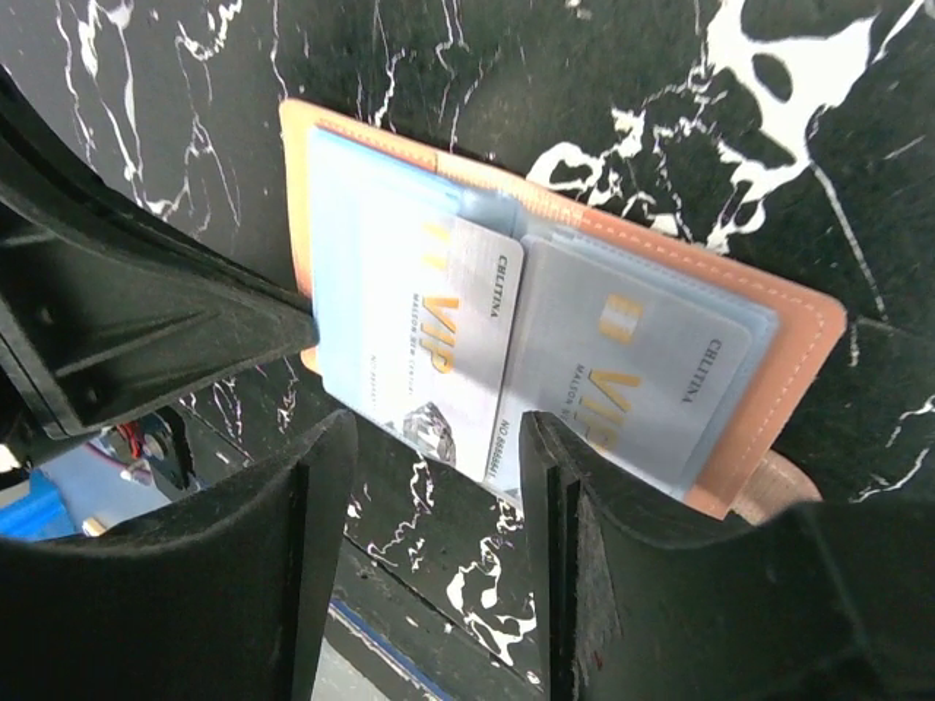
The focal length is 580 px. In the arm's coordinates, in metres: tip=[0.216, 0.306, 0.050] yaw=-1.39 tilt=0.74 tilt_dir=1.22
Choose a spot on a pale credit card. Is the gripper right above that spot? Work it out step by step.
Pale credit card: pixel (624, 358)
Going straight down, the gripper lands at: (488, 382)
Offset right in the picture: about 0.038 m
Offset up in the picture: about 0.021 m
Picture right, in the arm's axes = (cos(yaw), sin(yaw)) = (cos(-1.39), sin(-1.39)) = (0.180, -0.984)
Picture up, in the arm's axes = (-sin(yaw), cos(yaw)) = (0.984, 0.180)
Move = offset right * picture right + offset up * picture up = 0.038 * (0.180, -0.984) + 0.021 * (0.984, 0.180) = (0.028, -0.034) m
New position = tip + move = (0.216, 0.306) + (0.028, -0.034) = (0.244, 0.272) m
Distance to move = sqrt(0.028^2 + (-0.034)^2) = 0.044 m
Lined up (within 0.02 m)? 0.044 >= 0.02, so no
